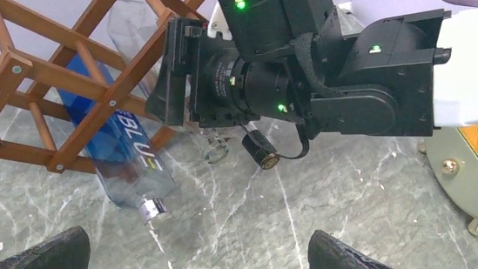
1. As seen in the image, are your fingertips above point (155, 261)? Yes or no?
Yes
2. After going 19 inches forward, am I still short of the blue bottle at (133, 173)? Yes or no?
No
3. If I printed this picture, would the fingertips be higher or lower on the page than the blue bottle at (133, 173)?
Lower
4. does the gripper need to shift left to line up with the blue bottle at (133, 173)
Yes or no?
Yes
